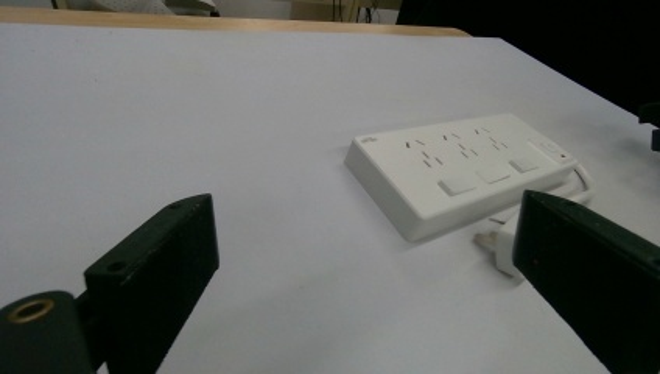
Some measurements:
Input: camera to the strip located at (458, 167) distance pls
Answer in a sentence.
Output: Measured from the camera, the strip located at (458, 167) is 26.1cm away.
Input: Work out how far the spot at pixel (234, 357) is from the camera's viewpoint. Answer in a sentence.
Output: The distance from the camera to the spot at pixel (234, 357) is 15.2cm.
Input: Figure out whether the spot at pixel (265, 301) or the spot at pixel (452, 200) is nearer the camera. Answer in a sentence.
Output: The spot at pixel (452, 200) and the spot at pixel (265, 301) differ in depth, and the closer of them is the spot at pixel (265, 301).
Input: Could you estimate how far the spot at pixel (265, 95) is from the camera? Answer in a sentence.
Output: Looking through the camera, the spot at pixel (265, 95) is about 31.9cm away.
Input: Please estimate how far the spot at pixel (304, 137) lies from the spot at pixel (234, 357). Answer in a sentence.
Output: The distance of the spot at pixel (304, 137) from the spot at pixel (234, 357) is about 17.9cm.
